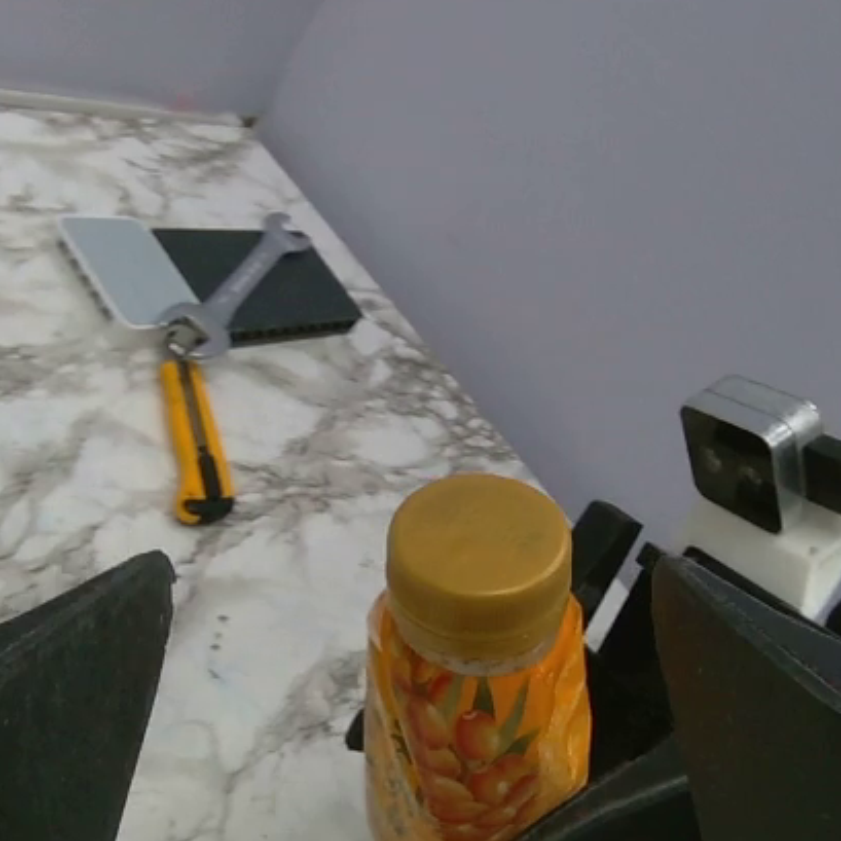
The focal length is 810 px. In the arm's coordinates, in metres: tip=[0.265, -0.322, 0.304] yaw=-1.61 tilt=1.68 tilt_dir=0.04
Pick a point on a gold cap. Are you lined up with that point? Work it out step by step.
Gold cap: at (478, 550)
Where the gripper would land if lowered vertically: below the picture
Gap right in the picture ≈ 0.016 m
Gap up in the picture ≈ 0.015 m
Picture right, in the arm's axes = (cos(yaw), sin(yaw)) = (cos(-1.61), sin(-1.61)) = (-0.039, -0.999)
Picture up, in the arm's axes = (-sin(yaw), cos(yaw)) = (0.999, -0.039)
Move = gap right * picture right + gap up * picture up = 0.016 * (-0.039, -0.999) + 0.015 * (0.999, -0.039) = (0.014, -0.017) m
Target = tip + move = (0.265, -0.322) + (0.014, -0.017) = (0.279, -0.339) m
Distance to move = sqrt(0.014^2 + (-0.017)^2) = 0.022 m
Lined up (within 0.02 m)? 0.022 >= 0.02, so no
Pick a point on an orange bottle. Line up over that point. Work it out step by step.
Orange bottle: at (478, 710)
Where the gripper would land if lowered vertically: below the picture
Gap right in the picture ≈ 0.035 m
Gap up in the picture ≈ -0.004 m
Picture right, in the arm's axes = (cos(yaw), sin(yaw)) = (cos(-1.61), sin(-1.61)) = (-0.039, -0.999)
Picture up, in the arm's axes = (-sin(yaw), cos(yaw)) = (0.999, -0.039)
Move = gap right * picture right + gap up * picture up = 0.035 * (-0.039, -0.999) + (-0.004) * (0.999, -0.039) = (-0.005, -0.035) m
Target = tip + move = (0.265, -0.322) + (-0.005, -0.035) = (0.260, -0.357) m
Distance to move = sqrt((-0.005)^2 + (-0.035)^2) = 0.035 m
Lined up to begin with (within 0.02 m)? 0.035 >= 0.02, so no
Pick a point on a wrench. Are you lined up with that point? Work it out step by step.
Wrench: at (196, 323)
Where the gripper would land if lowered vertically: below the picture
Gap right in the picture ≈ -0.026 m
Gap up in the picture ≈ 0.374 m
Picture right, in the arm's axes = (cos(yaw), sin(yaw)) = (cos(-1.61), sin(-1.61)) = (-0.039, -0.999)
Picture up, in the arm's axes = (-sin(yaw), cos(yaw)) = (0.999, -0.039)
Move = gap right * picture right + gap up * picture up = -0.026 * (-0.039, -0.999) + 0.374 * (0.999, -0.039) = (0.375, 0.011) m
Target = tip + move = (0.265, -0.322) + (0.375, 0.011) = (0.640, -0.311) m
Distance to move = sqrt(0.375^2 + 0.011^2) = 0.375 m
Lined up (within 0.02 m)? 0.375 >= 0.02, so no
